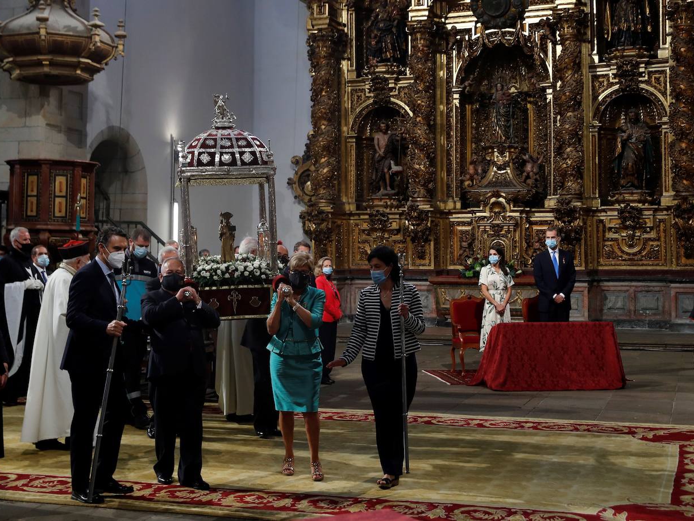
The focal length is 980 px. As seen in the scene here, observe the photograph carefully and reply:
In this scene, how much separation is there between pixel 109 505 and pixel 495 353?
6043mm

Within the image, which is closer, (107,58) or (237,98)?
(107,58)

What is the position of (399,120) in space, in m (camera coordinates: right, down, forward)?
(1.04, -2.78, 19.36)

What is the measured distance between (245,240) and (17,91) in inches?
307

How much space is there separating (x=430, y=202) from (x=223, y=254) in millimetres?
9187

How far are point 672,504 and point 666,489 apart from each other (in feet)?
1.44

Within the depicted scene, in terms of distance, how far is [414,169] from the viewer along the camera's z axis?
18650 mm

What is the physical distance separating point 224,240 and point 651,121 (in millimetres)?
10775

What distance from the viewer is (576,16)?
17589 millimetres

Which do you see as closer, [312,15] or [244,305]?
[244,305]

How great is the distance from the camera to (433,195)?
1886 cm

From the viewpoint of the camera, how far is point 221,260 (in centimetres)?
905

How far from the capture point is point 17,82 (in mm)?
15311

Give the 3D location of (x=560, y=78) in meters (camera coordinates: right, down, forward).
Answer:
(3.89, -3.31, 17.85)

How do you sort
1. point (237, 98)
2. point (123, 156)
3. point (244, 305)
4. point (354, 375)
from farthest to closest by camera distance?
point (237, 98)
point (123, 156)
point (354, 375)
point (244, 305)

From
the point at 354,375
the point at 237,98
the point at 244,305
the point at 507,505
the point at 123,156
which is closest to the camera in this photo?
the point at 507,505

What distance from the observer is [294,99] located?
20796 mm

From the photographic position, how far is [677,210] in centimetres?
1687

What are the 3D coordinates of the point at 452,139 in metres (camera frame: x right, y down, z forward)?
(2.04, -2.35, 18.91)

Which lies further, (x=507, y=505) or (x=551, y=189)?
(x=551, y=189)

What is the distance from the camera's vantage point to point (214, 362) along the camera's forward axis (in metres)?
10.4

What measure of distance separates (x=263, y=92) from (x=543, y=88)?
6.12 meters

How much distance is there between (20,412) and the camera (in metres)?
9.59
